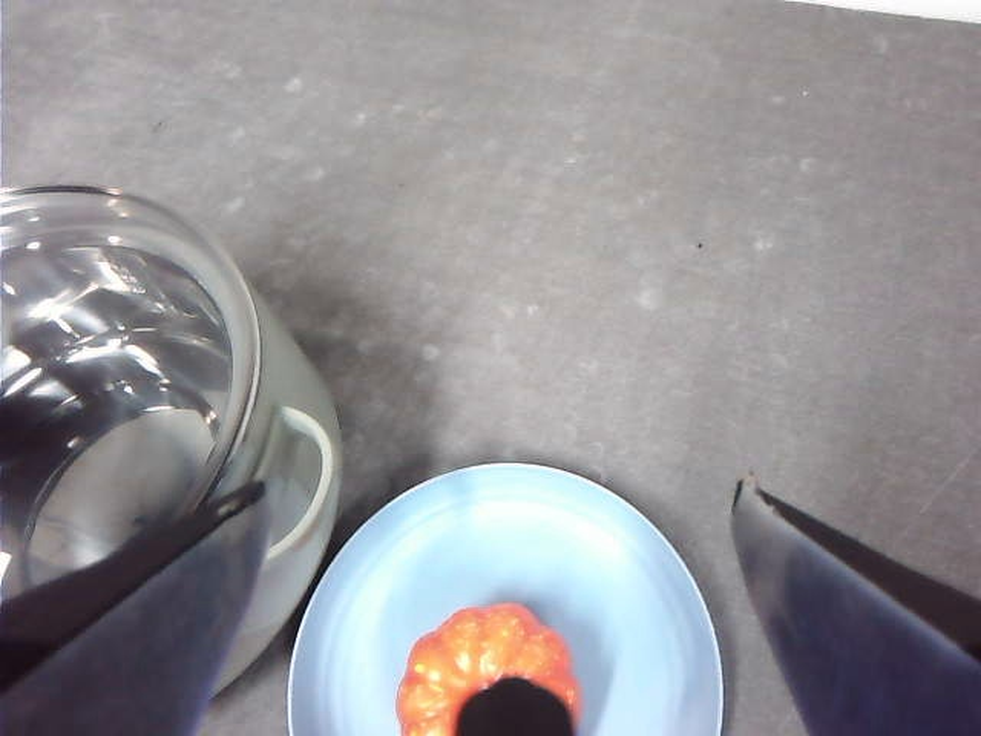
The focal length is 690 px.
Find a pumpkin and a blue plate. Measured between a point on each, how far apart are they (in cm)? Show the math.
Pumpkin: pixel (488, 644), depth ≈ 29.6 cm
Blue plate: pixel (529, 535), depth ≈ 37.2 cm
Difference across the image ≈ 3.4 cm
Depth difference = 37.2 − 29.6 = 7.6 cm
Straight-line distance = √(difference across the image² + depth difference²) = √(3.4² + 7.6²) = 8.3 cm
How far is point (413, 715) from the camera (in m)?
0.288
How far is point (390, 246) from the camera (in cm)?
49.3
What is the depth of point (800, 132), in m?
0.511
